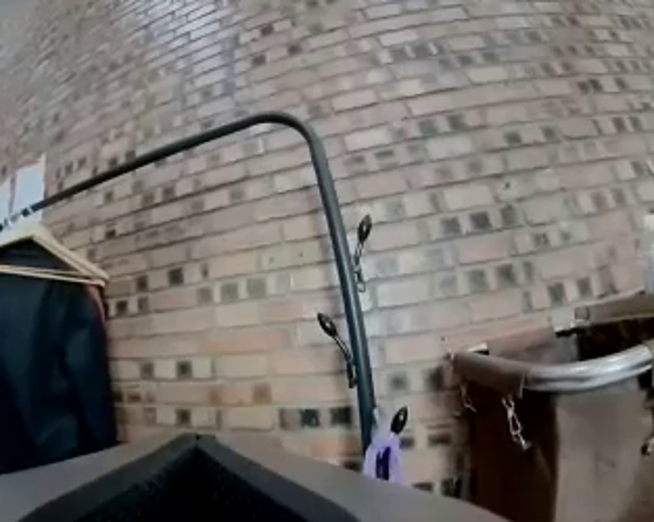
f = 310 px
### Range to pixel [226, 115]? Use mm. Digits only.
842

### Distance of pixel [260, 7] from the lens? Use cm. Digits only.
93.0

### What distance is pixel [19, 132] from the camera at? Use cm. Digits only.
93.5

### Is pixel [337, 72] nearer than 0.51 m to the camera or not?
No

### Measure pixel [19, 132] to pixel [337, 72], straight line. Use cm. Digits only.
140.3

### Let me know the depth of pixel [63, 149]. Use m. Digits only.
0.880

